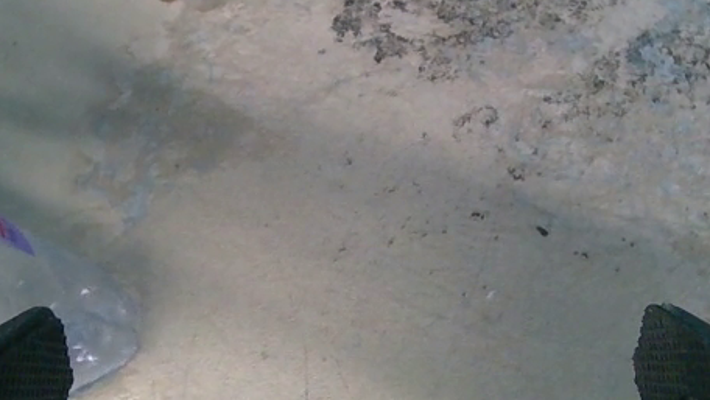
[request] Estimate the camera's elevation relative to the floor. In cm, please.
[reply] 25 centimetres
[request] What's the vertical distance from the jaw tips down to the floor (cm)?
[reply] 15 centimetres
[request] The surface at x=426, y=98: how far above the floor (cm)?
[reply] 0 centimetres
